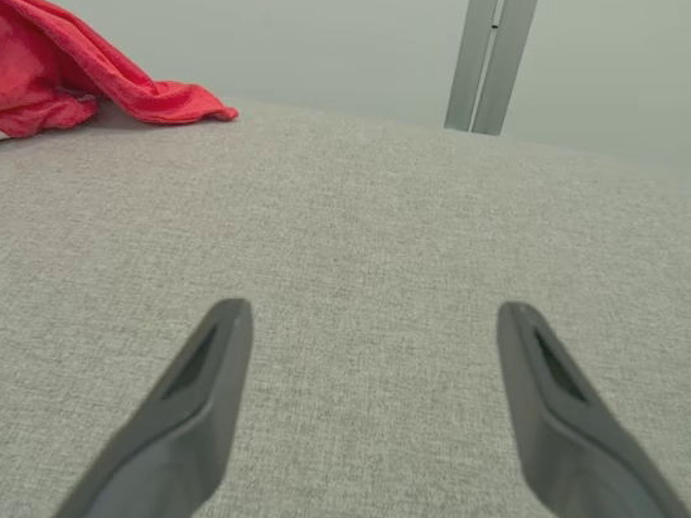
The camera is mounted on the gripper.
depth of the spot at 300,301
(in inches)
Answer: 10.3 inches
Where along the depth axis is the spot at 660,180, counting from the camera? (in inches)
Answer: 16.4 inches
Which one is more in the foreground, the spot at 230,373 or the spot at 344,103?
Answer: The spot at 230,373
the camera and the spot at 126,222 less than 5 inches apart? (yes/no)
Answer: No
